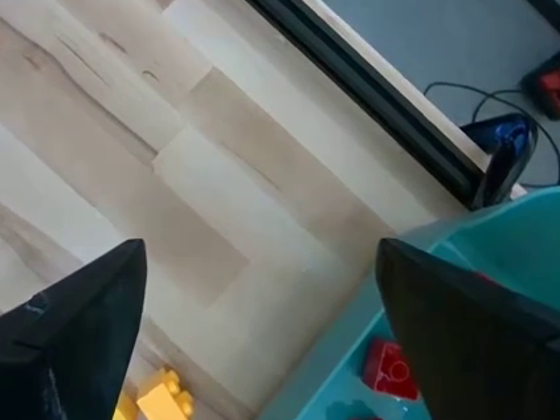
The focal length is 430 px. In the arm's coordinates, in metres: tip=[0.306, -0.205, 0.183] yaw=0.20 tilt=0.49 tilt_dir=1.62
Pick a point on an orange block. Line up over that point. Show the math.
Orange block: pixel (167, 403)
Spot straight below the gripper: (223, 248)
Offset right in the picture ≈ -0.035 m
Offset up in the picture ≈ -0.092 m
Picture right, in the arm's axes = (cos(yaw), sin(yaw)) = (cos(0.20), sin(0.20)) = (0.980, 0.199)
Picture up, in the arm's axes = (-sin(yaw), cos(yaw)) = (-0.199, 0.980)
Move = offset right × picture right + offset up × picture up = -0.035 × (0.980, 0.199) + (-0.092) × (-0.199, 0.980) = (-0.016, -0.097) m
Goal = tip + move = (0.306, -0.205) + (-0.016, -0.097) = (0.290, -0.302) m
Distance to move = √((-0.016)² + (-0.097)²) = 0.098 m
Already lined up (within 0.02 m)? 0.098 ≥ 0.02, so no
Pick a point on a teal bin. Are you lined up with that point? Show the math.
Teal bin: pixel (514, 241)
Spot straight below the gripper: (223, 248)
Offset right in the picture ≈ 0.184 m
Offset up in the picture ≈ 0.006 m
Picture right, in the arm's axes = (cos(yaw), sin(yaw)) = (cos(0.20), sin(0.20)) = (0.980, 0.199)
Picture up, in the arm's axes = (-sin(yaw), cos(yaw)) = (-0.199, 0.980)
Move = offset right × picture right + offset up × picture up = 0.184 × (0.980, 0.199) + 0.006 × (-0.199, 0.980) = (0.179, 0.042) m
Goal = tip + move = (0.306, -0.205) + (0.179, 0.042) = (0.485, -0.163) m
Distance to move = √(0.179² + 0.042²) = 0.184 m
Lined up (within 0.02 m)? 0.184 ≥ 0.02, so no
